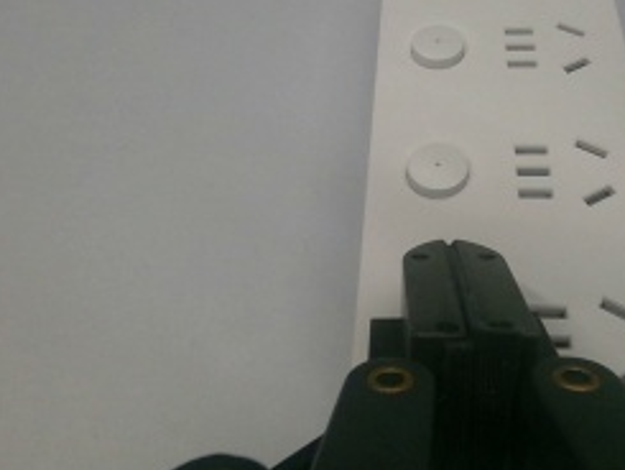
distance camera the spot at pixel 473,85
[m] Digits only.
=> 0.14
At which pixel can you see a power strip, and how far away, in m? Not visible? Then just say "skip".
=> 508,103, 0.14 metres
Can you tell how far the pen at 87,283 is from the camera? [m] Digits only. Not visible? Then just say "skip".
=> skip
